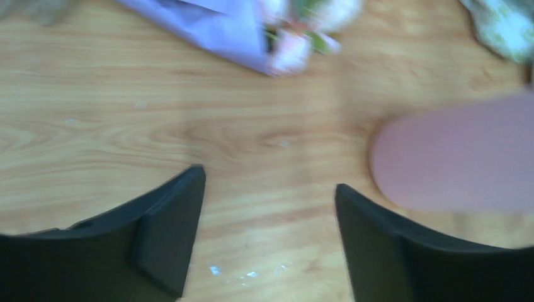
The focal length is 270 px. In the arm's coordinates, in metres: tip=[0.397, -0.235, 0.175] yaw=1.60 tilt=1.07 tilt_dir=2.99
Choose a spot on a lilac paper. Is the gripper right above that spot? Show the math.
Lilac paper: pixel (217, 23)
Going straight down, the gripper lands at: (226, 192)
Offset right in the image ≈ -0.026 m
Offset up in the image ≈ 0.156 m
Image right, in the arm's axes = (cos(yaw), sin(yaw)) = (cos(1.60), sin(1.60)) = (-0.029, 1.000)
Image up, in the arm's axes = (-sin(yaw), cos(yaw)) = (-1.000, -0.029)
Move = offset right · image right + offset up · image up = -0.026 · (-0.029, 1.000) + 0.156 · (-1.000, -0.029) = (-0.155, -0.031) m
Goal = tip + move = (0.397, -0.235) + (-0.155, -0.031) = (0.242, -0.266) m
Length of the move = √((-0.155)² + (-0.031)²) = 0.158 m
Lined up (within 0.02 m)? 0.158 ≥ 0.02, so no
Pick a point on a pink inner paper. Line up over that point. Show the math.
Pink inner paper: pixel (453, 154)
Going straight down, the gripper lands at: (226, 192)
Offset right in the image ≈ 0.191 m
Offset up in the image ≈ 0.038 m
Image right, in the arm's axes = (cos(yaw), sin(yaw)) = (cos(1.60), sin(1.60)) = (-0.029, 1.000)
Image up, in the arm's axes = (-sin(yaw), cos(yaw)) = (-1.000, -0.029)
Move = offset right · image right + offset up · image up = 0.191 · (-0.029, 1.000) + 0.038 · (-1.000, -0.029) = (-0.044, 0.190) m
Goal = tip + move = (0.397, -0.235) + (-0.044, 0.190) = (0.353, -0.045) m
Length of the move = √((-0.044)² + 0.190²) = 0.195 m
Lined up to begin with (within 0.02 m)? 0.195 ≥ 0.02, so no
